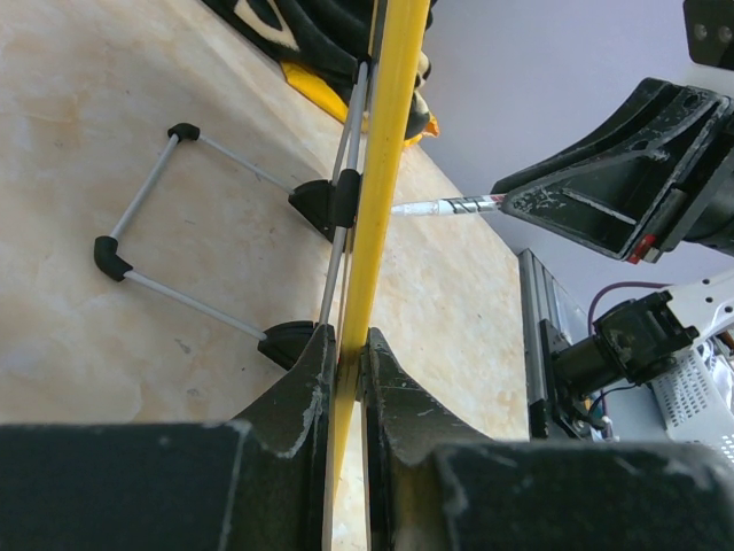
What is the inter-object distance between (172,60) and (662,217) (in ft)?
1.234

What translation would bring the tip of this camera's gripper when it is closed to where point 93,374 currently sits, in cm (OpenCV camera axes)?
(-11.6, 2.5, 6.4)

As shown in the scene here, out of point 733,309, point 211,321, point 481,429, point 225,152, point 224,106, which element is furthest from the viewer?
point 733,309

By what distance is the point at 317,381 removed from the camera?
0.337 ft

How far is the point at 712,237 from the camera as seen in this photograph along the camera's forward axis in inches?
12.54

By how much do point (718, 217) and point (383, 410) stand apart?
1.014 feet

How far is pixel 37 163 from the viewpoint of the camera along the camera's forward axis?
250mm

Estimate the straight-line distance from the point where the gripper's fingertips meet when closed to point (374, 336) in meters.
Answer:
0.016

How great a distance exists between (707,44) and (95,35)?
0.395 m

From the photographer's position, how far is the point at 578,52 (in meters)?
0.737

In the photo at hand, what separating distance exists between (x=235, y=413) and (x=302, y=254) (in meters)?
0.301

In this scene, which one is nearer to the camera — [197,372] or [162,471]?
[162,471]

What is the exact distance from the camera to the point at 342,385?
131mm

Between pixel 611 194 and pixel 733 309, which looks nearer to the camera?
pixel 611 194

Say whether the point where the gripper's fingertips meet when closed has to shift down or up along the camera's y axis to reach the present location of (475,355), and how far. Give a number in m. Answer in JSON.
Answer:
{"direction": "down", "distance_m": 0.061}

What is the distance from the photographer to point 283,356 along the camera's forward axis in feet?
0.972

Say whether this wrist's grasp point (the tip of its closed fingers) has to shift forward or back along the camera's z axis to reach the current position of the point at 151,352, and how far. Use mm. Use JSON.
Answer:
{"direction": "forward", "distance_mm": 92}

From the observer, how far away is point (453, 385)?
0.441 metres

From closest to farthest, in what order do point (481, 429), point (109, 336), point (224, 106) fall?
1. point (481, 429)
2. point (109, 336)
3. point (224, 106)

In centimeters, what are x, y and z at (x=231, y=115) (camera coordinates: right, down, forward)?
(-11.7, -13.7, 41.8)

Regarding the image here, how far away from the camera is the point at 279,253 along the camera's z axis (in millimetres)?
362

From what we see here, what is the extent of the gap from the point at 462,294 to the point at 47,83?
1.424 ft

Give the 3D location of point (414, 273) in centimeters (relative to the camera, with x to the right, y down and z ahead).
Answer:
(4.8, -0.2, 50.8)

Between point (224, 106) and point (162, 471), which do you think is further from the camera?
point (224, 106)

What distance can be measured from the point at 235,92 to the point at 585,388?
0.515 meters

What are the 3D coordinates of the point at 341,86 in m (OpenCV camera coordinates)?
(-0.030, -0.216, 0.567)

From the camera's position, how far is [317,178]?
47.1 cm
